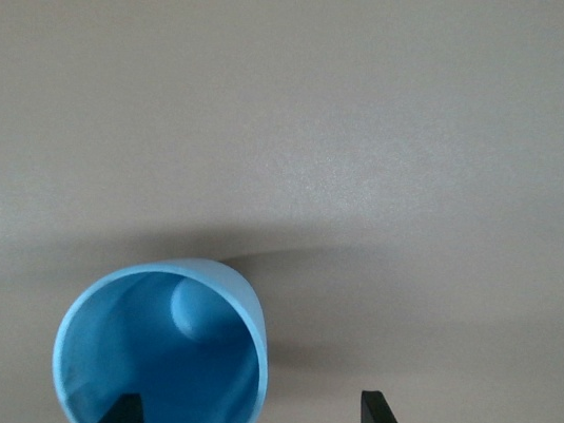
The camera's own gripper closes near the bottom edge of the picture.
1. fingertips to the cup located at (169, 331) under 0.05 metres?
No.
